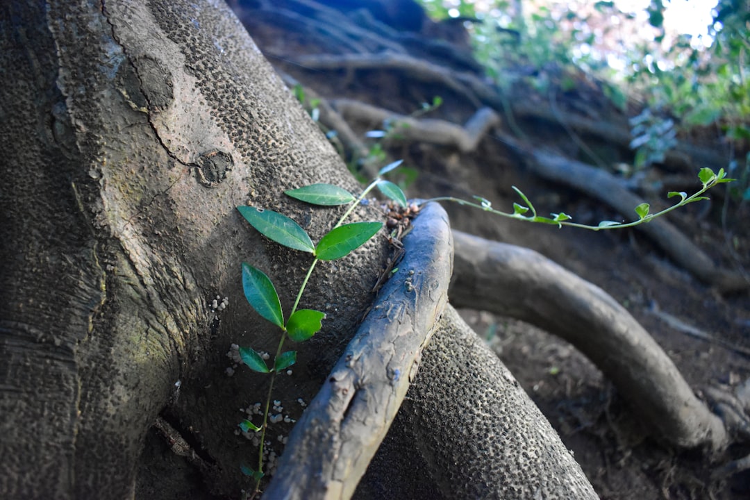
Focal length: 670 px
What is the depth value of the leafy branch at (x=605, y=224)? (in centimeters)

Roughly 50 centimeters from the viewpoint.

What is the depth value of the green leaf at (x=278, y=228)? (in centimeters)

Roughly 44 centimeters from the viewpoint.

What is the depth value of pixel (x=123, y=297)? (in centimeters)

Roughly 42 centimeters from the viewpoint.

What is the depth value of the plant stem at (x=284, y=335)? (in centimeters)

Roughly 43 centimeters from the viewpoint.

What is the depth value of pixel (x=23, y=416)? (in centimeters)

Roughly 39 centimeters from the viewpoint.

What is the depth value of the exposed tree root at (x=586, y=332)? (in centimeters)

Roughly 74 centimeters from the viewpoint.

